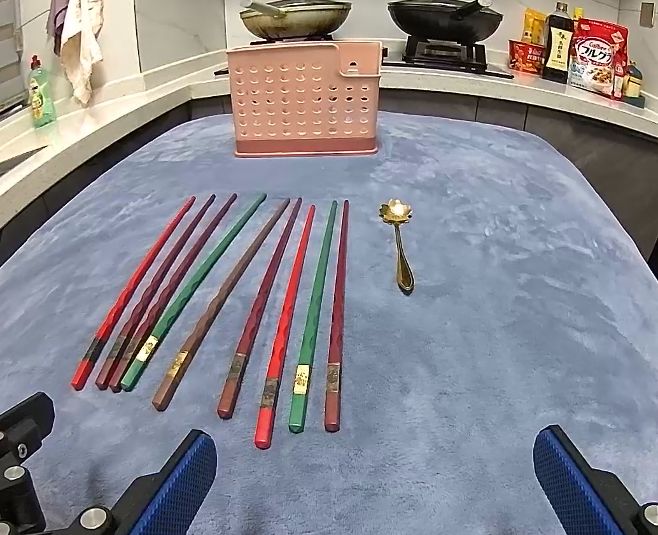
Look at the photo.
<question>Point column 356, row 52 is it farther from camera than point column 328, row 270? (yes/no)</question>
<answer>yes</answer>
<question>Is point column 363, row 454 nearer than 0.1 m to the camera or not? (yes/no)</question>
<answer>no</answer>
<question>From this vantage point, how far off is point column 466, row 442, in m?</question>
<answer>0.170 m</answer>
<question>Guess how far point column 522, row 402 is from the lens. I need it in m.</question>
<answer>0.185 m</answer>
